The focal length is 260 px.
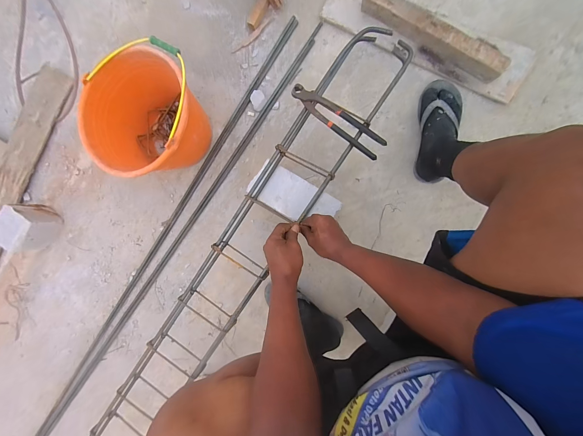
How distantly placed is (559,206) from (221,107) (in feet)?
2.707

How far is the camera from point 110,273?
94.3cm

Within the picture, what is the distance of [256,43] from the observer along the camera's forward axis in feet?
2.596

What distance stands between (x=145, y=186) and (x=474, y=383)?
3.187ft

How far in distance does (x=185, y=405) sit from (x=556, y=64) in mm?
1080

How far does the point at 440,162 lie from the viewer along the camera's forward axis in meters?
0.588

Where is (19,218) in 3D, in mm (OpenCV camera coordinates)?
(-906, 2, 852)

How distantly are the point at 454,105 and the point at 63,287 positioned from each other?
1469mm

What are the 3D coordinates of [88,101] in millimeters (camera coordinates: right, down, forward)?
(-510, -293, 643)

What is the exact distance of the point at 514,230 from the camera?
0.291 meters

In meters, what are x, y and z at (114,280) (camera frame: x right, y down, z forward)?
(-0.651, 0.230, 0.940)

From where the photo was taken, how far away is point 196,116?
0.678m

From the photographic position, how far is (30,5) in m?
0.943

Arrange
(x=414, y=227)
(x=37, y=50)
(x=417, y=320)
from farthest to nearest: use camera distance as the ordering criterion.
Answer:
(x=37, y=50) > (x=414, y=227) > (x=417, y=320)

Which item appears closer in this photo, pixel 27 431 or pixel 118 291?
pixel 118 291

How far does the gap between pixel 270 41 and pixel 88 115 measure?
54.7 cm

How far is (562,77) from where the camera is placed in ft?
2.117

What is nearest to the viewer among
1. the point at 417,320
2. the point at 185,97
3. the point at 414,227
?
the point at 417,320

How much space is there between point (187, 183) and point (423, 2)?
870 mm

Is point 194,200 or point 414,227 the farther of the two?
point 194,200

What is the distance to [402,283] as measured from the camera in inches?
14.03

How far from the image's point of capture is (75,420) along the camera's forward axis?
102.3 cm

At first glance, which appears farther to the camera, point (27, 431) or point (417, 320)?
point (27, 431)
